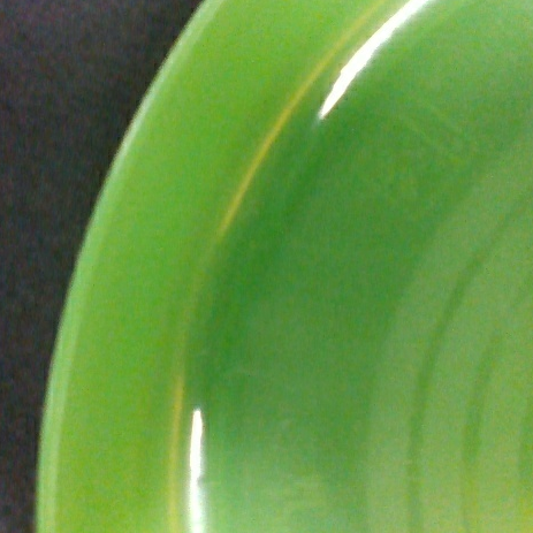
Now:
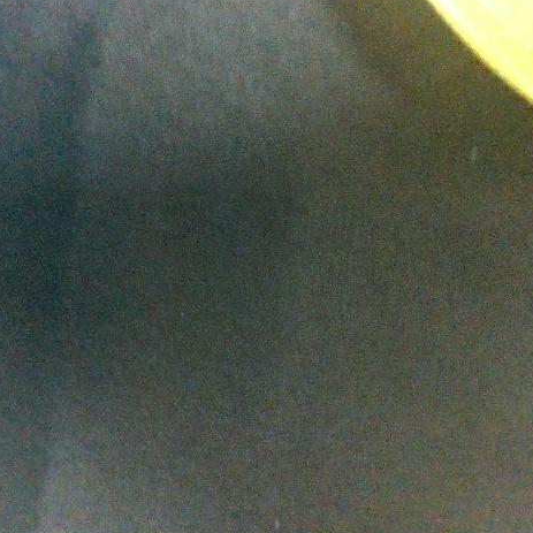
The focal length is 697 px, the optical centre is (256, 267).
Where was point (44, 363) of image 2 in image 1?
out of view
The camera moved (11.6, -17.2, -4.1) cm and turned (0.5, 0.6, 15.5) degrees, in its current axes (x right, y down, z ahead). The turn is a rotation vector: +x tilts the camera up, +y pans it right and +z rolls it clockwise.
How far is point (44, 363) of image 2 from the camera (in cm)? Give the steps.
In image 1: out of view, so can't triangulate
Depth ≈ 13.1 cm
